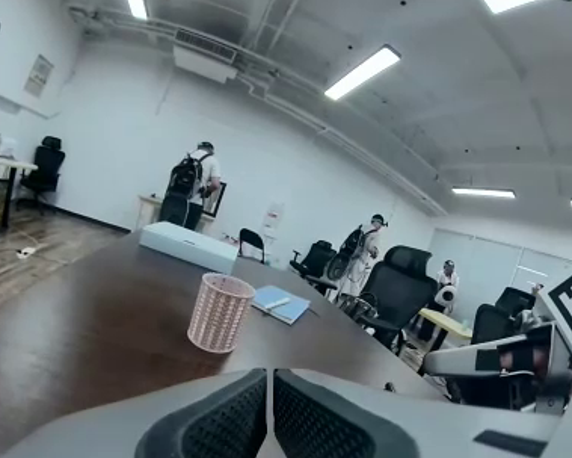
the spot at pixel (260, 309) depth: 0.540 m
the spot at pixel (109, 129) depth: 3.067 m
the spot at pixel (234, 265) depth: 0.898 m
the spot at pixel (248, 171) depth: 3.951 m
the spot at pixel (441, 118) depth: 3.553 m
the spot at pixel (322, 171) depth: 4.437 m
